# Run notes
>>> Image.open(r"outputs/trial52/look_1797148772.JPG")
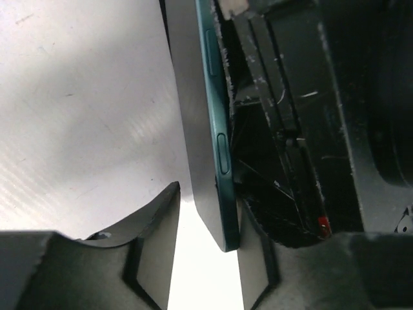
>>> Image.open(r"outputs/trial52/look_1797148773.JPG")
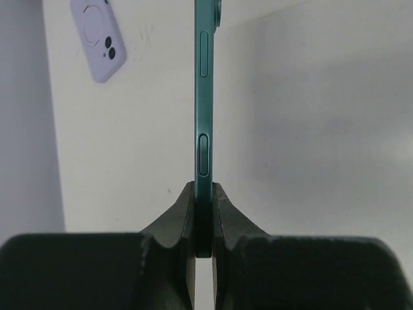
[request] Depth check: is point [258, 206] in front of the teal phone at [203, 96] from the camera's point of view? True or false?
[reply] False
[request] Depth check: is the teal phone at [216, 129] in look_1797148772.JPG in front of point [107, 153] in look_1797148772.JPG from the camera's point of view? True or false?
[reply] True
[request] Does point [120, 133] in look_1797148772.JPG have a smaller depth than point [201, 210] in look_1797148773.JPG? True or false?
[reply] False
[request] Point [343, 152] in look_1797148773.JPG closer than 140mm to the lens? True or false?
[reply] False
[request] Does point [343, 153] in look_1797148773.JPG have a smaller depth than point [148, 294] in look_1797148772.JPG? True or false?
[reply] False
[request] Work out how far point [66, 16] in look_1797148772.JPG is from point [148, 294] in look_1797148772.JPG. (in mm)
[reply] 150
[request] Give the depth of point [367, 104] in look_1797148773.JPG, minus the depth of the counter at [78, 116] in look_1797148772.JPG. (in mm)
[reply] 39
